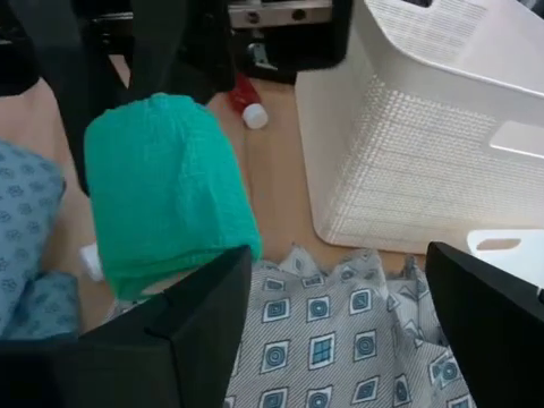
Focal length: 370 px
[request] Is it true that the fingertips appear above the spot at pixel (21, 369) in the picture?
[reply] Yes.
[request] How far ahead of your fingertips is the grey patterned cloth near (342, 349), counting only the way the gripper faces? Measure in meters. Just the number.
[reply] 0.093
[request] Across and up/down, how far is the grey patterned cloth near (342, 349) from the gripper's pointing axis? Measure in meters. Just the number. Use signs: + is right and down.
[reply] [0.009, 0.116]
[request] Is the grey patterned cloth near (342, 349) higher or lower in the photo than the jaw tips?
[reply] Lower.
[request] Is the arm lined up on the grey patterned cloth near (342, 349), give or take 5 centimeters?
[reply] No.
